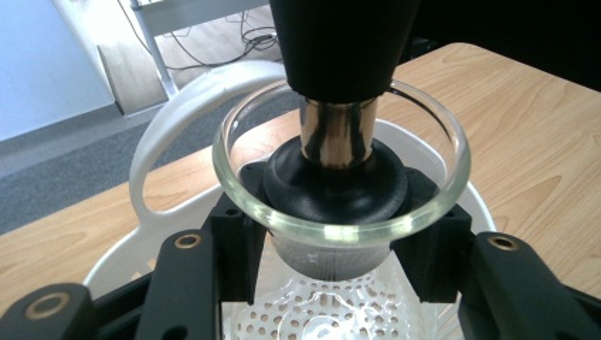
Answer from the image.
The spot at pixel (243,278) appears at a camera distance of 8 centimetres.
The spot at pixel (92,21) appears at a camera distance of 240 centimetres.
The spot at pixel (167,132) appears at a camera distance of 10 centimetres.
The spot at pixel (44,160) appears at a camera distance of 130 centimetres.
